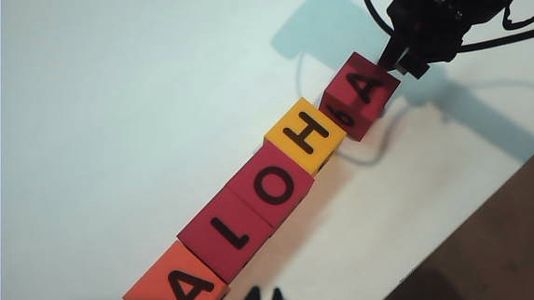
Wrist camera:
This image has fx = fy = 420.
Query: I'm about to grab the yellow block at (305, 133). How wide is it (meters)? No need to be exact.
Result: approximately 0.05m
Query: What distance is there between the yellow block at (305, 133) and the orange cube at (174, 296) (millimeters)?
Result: approximately 156mm
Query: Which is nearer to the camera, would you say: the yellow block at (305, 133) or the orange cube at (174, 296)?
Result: the orange cube
